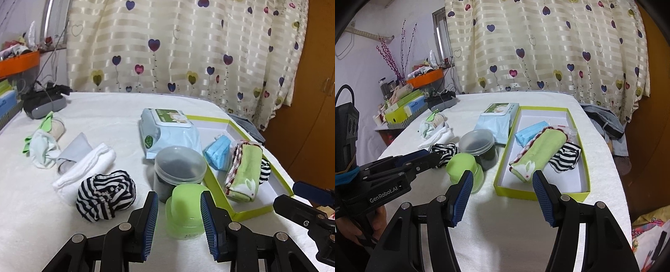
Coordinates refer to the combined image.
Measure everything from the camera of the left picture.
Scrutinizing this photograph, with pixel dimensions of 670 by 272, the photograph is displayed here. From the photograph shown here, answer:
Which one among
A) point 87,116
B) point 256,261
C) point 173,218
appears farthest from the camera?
point 87,116

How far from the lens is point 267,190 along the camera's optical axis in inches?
10.02

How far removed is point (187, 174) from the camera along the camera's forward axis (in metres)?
0.191

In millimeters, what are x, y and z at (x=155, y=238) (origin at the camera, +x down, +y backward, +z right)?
(122, -166, -16)

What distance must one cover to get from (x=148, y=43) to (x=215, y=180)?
0.705 metres

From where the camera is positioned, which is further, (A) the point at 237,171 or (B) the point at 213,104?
(B) the point at 213,104

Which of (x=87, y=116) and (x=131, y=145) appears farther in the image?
(x=87, y=116)

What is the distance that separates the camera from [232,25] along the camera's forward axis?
68.9cm

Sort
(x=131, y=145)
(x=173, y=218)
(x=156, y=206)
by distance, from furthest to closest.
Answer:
(x=131, y=145), (x=173, y=218), (x=156, y=206)

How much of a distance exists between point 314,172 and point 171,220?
39.69 inches

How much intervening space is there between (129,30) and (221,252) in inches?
30.37

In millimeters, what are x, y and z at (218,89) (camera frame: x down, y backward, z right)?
(-283, -902, 299)

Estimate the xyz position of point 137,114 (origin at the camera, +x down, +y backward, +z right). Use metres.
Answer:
(-0.061, -0.441, -0.084)

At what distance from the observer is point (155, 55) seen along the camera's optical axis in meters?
0.713

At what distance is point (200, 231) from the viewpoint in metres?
0.155

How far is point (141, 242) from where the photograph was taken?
0.066m

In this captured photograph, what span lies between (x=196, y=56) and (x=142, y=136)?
0.617 metres

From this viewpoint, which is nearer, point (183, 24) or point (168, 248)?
point (168, 248)

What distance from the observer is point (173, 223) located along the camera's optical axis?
6.01 inches

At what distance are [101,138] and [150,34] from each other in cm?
58.8

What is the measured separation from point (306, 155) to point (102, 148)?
3.523ft

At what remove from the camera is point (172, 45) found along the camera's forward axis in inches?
25.41

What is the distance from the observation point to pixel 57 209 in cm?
16.7
